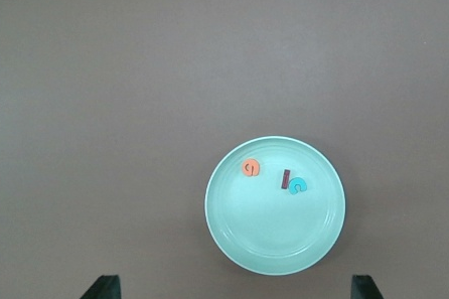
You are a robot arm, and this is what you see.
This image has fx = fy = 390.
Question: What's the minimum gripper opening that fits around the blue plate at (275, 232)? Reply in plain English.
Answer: I'd put it at 7.7 inches.

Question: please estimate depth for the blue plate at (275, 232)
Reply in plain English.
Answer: I'd say 22.3 inches.

